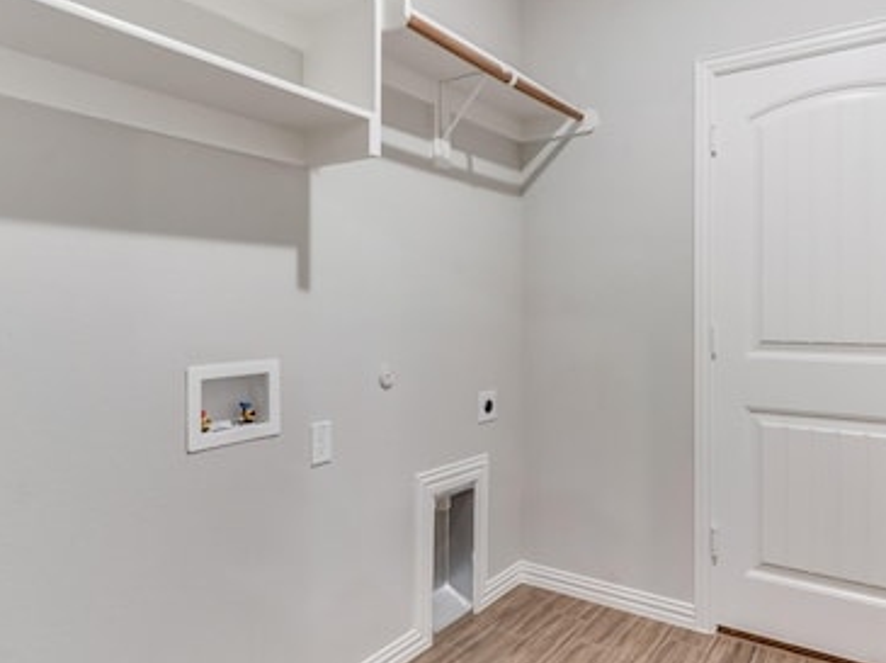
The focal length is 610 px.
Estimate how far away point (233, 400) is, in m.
1.551
